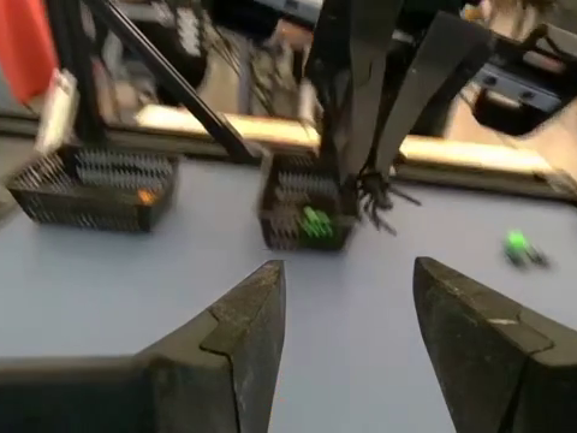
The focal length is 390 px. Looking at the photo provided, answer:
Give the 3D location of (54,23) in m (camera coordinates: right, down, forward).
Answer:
(-0.288, -0.239, 0.496)

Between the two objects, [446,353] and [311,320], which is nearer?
[446,353]

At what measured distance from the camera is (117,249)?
407mm

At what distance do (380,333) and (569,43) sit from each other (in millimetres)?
254

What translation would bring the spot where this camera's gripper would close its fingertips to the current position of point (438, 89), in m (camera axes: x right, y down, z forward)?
(0.047, -0.072, 0.054)

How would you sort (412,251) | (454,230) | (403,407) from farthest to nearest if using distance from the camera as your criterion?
(454,230)
(412,251)
(403,407)

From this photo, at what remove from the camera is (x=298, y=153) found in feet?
1.71

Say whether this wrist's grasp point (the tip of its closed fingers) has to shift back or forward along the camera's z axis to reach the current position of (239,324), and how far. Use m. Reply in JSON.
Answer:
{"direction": "back", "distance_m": 0.039}

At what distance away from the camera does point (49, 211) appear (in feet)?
1.35

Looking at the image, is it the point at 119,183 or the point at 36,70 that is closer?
the point at 119,183

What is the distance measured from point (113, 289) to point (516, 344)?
0.36 metres

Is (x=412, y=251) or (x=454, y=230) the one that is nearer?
(x=412, y=251)

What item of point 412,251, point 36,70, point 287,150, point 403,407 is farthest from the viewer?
point 36,70

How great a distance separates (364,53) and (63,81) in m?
0.50

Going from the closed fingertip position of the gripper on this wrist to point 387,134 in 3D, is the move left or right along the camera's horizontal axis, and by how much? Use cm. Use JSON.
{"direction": "right", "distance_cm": 2.3}

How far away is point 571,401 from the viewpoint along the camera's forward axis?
0.05m

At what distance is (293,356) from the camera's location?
12.41 inches

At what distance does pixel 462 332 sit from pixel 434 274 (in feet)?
0.05

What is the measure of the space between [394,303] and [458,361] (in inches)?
12.05

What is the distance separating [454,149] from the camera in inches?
26.56

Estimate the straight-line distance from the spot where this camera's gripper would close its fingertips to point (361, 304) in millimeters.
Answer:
272

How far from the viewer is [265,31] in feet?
0.67

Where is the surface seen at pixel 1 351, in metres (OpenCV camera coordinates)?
(-0.214, 0.101, 0.302)

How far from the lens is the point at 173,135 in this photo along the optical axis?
60.9 centimetres

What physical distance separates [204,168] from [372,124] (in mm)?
435

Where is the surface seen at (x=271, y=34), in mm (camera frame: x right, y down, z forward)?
(-9, -96, 207)

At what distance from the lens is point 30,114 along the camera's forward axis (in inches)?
24.47
